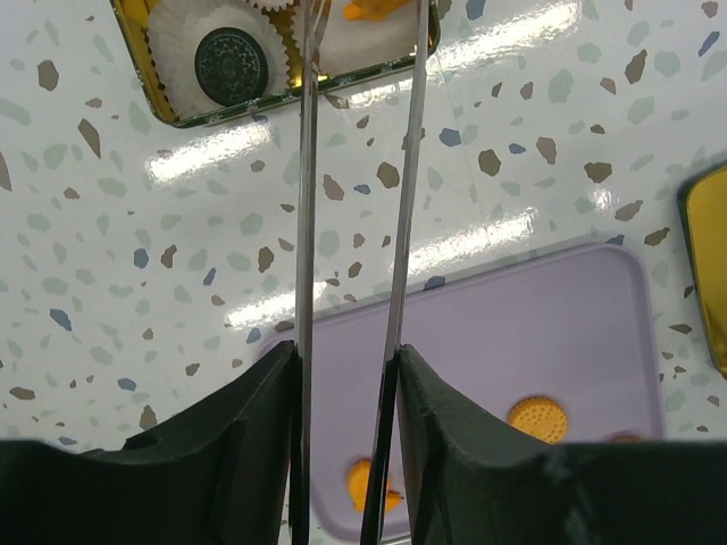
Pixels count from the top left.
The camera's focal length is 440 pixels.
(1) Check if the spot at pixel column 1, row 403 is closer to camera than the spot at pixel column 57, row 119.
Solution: no
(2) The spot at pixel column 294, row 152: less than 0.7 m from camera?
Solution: yes
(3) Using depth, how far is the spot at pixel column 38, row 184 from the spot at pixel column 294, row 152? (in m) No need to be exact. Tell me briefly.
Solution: Best guess: 0.19 m.
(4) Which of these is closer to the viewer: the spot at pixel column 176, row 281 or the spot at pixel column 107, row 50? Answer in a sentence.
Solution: That's the spot at pixel column 107, row 50.
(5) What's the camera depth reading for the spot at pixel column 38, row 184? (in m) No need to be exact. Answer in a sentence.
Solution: That's 0.32 m.
